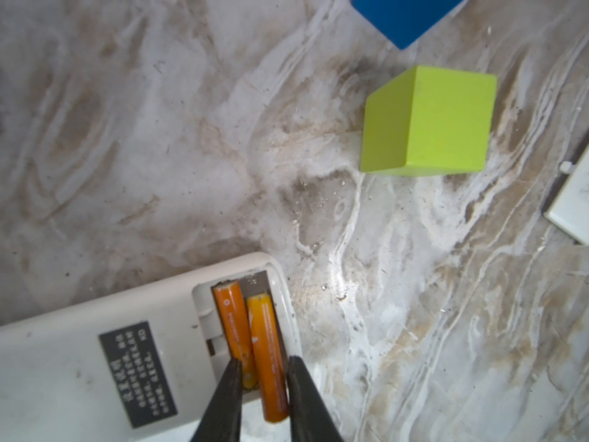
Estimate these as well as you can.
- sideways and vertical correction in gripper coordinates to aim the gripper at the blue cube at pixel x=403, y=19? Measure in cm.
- Right: 5.4 centimeters and up: 11.3 centimeters
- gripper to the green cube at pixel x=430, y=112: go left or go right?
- Right
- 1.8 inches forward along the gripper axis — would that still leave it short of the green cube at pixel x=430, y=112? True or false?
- False
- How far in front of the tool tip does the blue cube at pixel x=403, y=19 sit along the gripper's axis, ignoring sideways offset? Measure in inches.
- 2.2 inches
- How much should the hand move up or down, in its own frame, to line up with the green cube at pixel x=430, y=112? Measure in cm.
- Up: 8.4 centimeters
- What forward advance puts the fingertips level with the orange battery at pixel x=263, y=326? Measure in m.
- 0.007 meters
